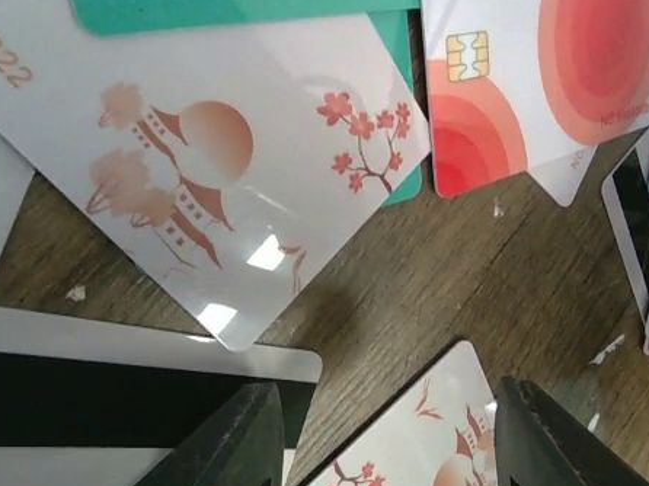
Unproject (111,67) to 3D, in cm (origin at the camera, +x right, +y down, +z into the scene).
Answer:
(-2.8, -2.3, 7.7)

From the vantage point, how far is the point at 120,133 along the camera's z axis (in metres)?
0.08

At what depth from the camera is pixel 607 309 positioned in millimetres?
155

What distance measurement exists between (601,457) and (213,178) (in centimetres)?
6.4

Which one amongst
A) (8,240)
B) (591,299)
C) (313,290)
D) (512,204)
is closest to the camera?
(8,240)

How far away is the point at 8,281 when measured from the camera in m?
0.08

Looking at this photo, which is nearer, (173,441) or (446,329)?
(173,441)

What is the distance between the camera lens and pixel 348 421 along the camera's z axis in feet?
0.37

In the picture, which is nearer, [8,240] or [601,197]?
[8,240]

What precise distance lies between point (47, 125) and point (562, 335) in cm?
12.6

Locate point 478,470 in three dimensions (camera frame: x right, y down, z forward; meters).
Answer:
(0.037, 0.055, 0.137)

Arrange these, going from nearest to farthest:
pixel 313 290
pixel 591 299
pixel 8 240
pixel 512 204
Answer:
pixel 8 240, pixel 313 290, pixel 512 204, pixel 591 299

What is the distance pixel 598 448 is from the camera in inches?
2.61

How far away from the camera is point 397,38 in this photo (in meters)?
0.10

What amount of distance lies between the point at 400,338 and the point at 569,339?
0.06 meters

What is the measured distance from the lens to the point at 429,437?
0.12 metres

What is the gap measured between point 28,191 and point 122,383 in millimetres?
31

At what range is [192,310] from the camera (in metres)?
0.09

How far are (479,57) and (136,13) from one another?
64 millimetres

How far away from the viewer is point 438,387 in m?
0.12

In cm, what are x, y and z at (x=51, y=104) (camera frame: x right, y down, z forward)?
(-3.4, -1.8, 7.4)

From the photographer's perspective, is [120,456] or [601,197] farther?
[601,197]

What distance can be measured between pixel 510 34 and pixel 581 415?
110 mm
